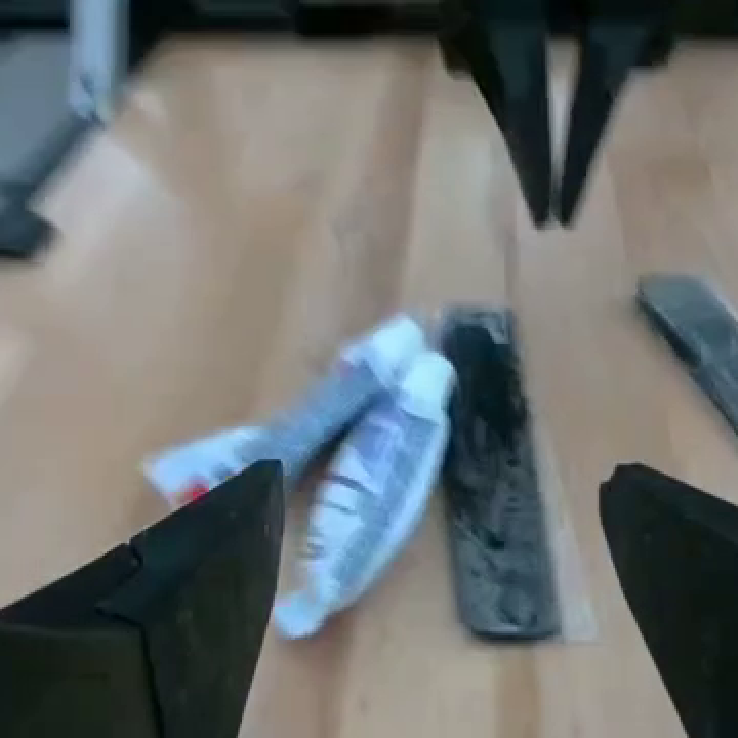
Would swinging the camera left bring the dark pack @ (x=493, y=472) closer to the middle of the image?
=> No.
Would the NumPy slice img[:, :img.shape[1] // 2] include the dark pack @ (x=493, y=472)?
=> No.
